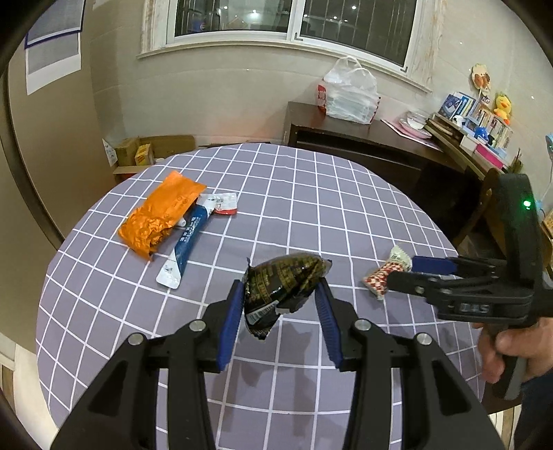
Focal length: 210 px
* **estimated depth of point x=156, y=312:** 6 inches
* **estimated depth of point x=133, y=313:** 6 inches
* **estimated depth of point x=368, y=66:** 30 inches
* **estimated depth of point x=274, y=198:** 10 inches
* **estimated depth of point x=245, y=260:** 8 inches
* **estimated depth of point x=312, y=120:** 28 inches
